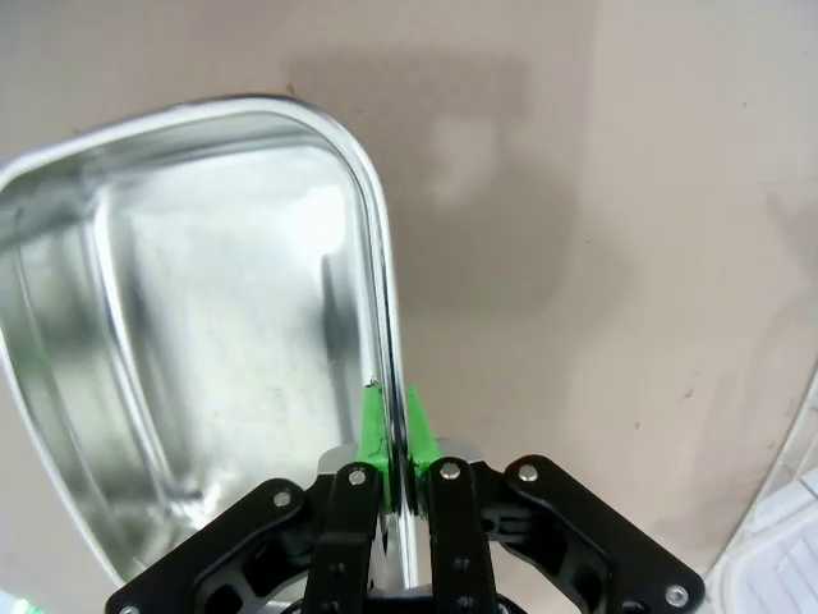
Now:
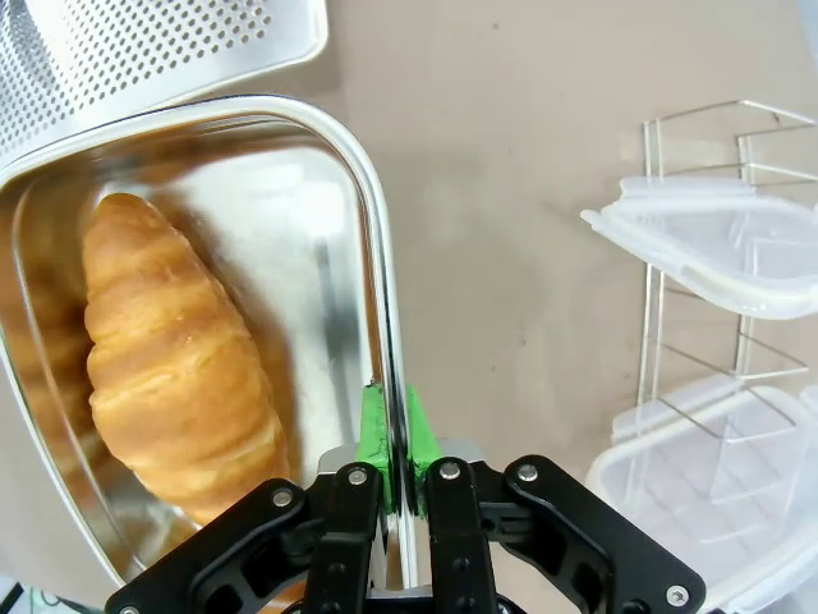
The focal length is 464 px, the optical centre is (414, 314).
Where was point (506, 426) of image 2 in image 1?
[628, 500]
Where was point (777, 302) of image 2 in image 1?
out of view
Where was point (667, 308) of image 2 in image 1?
out of view
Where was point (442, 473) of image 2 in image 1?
on the gripper
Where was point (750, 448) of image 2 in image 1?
out of view
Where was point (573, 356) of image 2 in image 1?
[739, 413]
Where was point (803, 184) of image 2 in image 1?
out of view
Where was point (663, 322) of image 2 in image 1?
out of view
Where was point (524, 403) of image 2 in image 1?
[662, 471]
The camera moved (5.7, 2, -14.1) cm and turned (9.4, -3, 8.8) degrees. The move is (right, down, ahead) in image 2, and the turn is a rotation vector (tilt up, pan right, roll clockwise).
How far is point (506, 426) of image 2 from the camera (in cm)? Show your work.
Same point in image 1: (628, 500)
Lens distortion: too large to triangulate
Depth by eye ≈ 30.5 cm
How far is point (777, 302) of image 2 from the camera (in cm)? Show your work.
Same point in image 1: out of view, so can't triangulate
Depth by eye ≈ 13.0 cm
